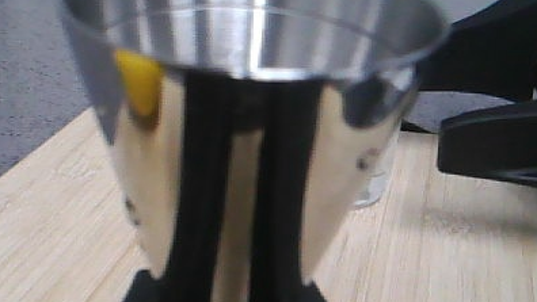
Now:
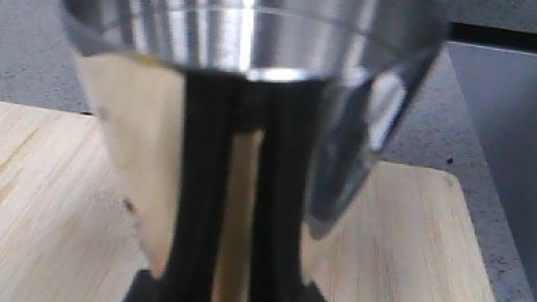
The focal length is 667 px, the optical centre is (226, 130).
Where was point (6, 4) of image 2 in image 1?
hidden
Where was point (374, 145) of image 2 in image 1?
moved
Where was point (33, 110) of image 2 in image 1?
hidden
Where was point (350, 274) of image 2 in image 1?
out of view
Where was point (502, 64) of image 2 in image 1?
out of view
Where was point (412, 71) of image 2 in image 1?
on the gripper
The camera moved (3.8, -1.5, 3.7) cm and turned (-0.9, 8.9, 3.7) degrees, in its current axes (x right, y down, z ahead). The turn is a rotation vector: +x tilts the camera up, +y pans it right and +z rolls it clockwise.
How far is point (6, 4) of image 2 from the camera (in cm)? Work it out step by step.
Match in image 1: hidden, so can't triangulate
Depth ≈ 53.6 cm
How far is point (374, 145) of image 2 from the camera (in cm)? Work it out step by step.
Match in image 1: it moved, so can't triangulate
Depth ≈ 8.3 cm
